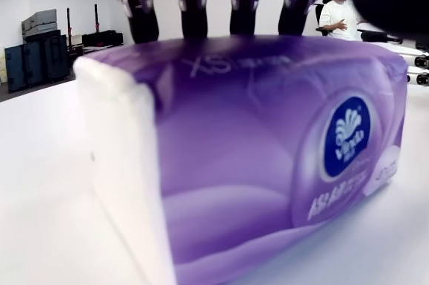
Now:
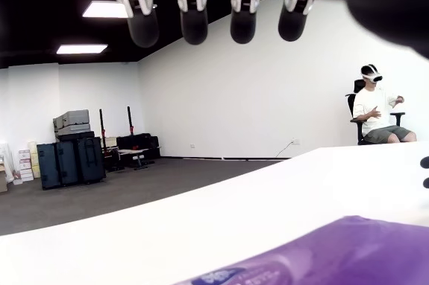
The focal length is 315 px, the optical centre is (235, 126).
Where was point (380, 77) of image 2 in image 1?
out of view
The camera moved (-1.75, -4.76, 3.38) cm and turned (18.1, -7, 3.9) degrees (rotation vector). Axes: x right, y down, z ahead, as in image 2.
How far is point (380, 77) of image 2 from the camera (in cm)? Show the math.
In image 1: out of view, so can't triangulate
Estimated depth ≈ 306.0 cm
